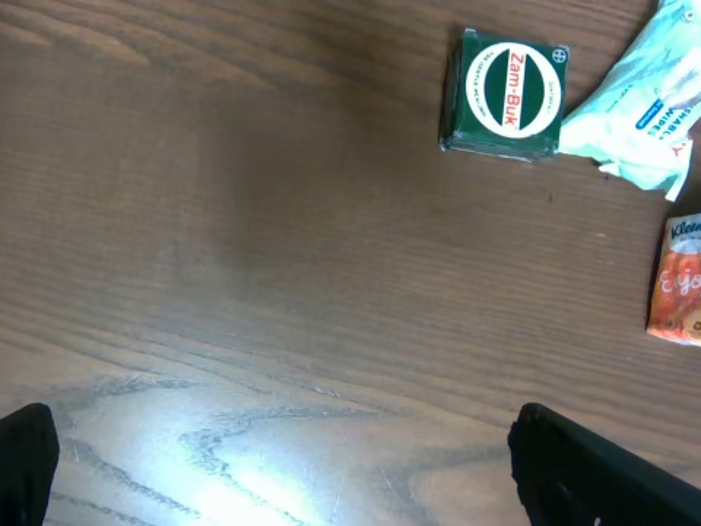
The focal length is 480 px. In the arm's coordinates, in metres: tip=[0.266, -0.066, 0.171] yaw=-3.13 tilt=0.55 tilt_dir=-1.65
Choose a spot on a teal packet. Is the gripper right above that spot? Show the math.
Teal packet: at (676, 73)
Where the gripper would land: (260, 350)
Gap right in the image ≈ 0.231 m
Gap up in the image ≈ 0.157 m
Image right, in the arm's axes = (cos(yaw), sin(yaw)) = (cos(-3.13), sin(-3.13)) = (-1.000, -0.012)
Image up, in the arm's axes = (-sin(yaw), cos(yaw)) = (0.012, -1.000)
Move = gap right * image right + gap up * image up = 0.231 * (-1.000, -0.012) + 0.157 * (0.012, -1.000) = (-0.229, -0.160) m
Target = tip + move = (0.266, -0.066) + (-0.229, -0.160) = (0.037, -0.226) m
Distance to move = sqrt((-0.229)^2 + (-0.160)^2) = 0.279 m
Lined up (within 0.02 m)? 0.279 >= 0.02, so no
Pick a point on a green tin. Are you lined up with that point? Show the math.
Green tin: at (504, 88)
Where the gripper would land: (260, 350)
Gap right in the image ≈ 0.135 m
Gap up in the image ≈ 0.148 m
Image right, in the arm's axes = (cos(yaw), sin(yaw)) = (cos(-3.13), sin(-3.13)) = (-1.000, -0.012)
Image up, in the arm's axes = (-sin(yaw), cos(yaw)) = (0.012, -1.000)
Move = gap right * image right + gap up * image up = 0.135 * (-1.000, -0.012) + 0.148 * (0.012, -1.000) = (-0.133, -0.150) m
Target = tip + move = (0.266, -0.066) + (-0.133, -0.150) = (0.133, -0.216) m
Distance to move = sqrt((-0.133)^2 + (-0.150)^2) = 0.200 m
Lined up (within 0.02 m)? 0.200 >= 0.02, so no
